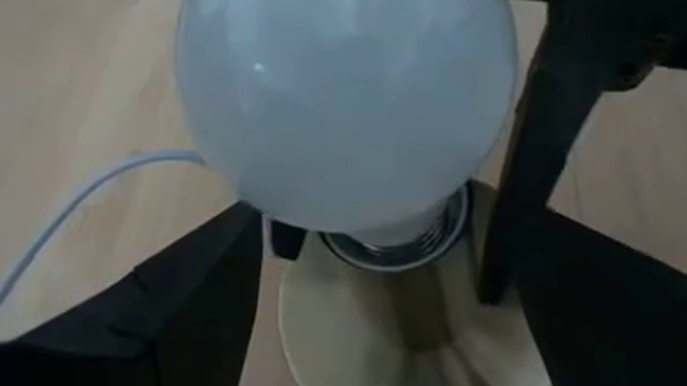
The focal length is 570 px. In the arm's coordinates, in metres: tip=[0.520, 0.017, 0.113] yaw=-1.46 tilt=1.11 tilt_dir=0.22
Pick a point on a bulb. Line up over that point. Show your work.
Bulb: at (349, 46)
Going straight down, the gripper lands at: (388, 227)
Error right in the image ≈ 0.001 m
Error up in the image ≈ 0.000 m
Image right, in the arm's axes = (cos(yaw), sin(yaw)) = (cos(-1.46), sin(-1.46)) = (0.111, -0.994)
Image up, in the arm's axes = (-sin(yaw), cos(yaw)) = (0.994, 0.111)
Move = error right × image right + error up × image up = 0.001 × (0.111, -0.994) + 0.000 × (0.994, 0.111) = (0.000, -0.001) m
New position = tip + move = (0.520, 0.017) + (0.000, -0.001) = (0.520, 0.016) m
Distance to move = √(0.000² + (-0.001)²) = 0.001 m
Lined up before moving (within 0.02 m)? 0.001 < 0.02, so yes
